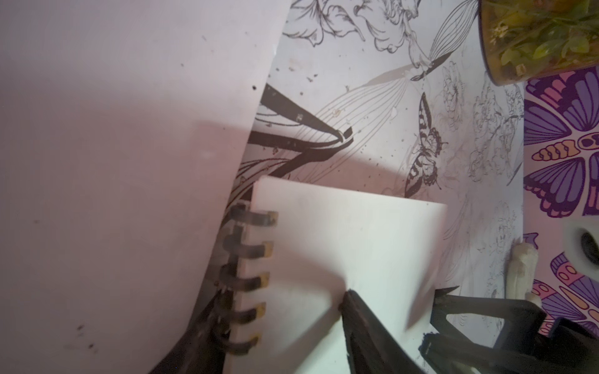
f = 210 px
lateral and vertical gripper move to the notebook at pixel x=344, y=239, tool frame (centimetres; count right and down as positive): (2.4, -2.4)
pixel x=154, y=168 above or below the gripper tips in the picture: above
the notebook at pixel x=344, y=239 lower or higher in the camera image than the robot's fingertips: higher
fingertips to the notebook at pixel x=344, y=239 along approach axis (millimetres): 11
